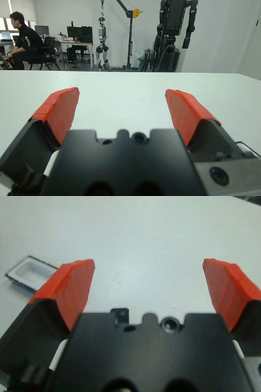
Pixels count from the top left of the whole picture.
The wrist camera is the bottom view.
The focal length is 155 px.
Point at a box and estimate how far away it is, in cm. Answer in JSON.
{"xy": [30, 273], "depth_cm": 25.9}
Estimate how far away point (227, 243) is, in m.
0.373
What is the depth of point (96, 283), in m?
0.266
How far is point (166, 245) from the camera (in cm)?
34.4
